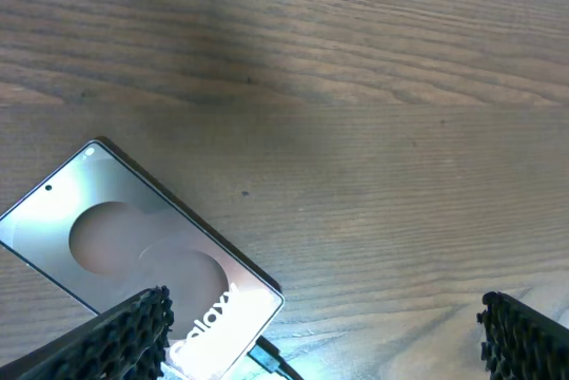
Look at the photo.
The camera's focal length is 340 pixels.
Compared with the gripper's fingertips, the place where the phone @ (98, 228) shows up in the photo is higher.
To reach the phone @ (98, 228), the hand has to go left.
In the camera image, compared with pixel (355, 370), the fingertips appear higher.
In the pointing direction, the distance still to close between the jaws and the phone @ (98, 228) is 0.105 m.
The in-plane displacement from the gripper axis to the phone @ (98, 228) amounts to 0.144 m left and 0.040 m down.
